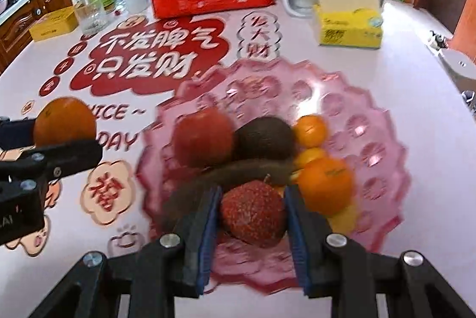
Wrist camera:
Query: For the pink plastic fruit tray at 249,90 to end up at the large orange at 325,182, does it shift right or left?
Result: right
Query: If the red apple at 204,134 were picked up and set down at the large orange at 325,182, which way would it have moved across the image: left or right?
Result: right
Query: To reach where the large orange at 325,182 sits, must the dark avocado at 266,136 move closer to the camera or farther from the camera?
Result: closer
